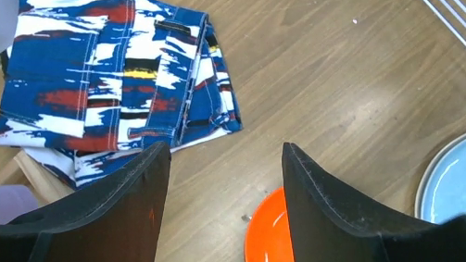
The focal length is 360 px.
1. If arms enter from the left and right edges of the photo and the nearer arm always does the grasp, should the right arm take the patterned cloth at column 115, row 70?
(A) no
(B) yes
(A) no
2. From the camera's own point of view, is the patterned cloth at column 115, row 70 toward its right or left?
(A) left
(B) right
(A) left
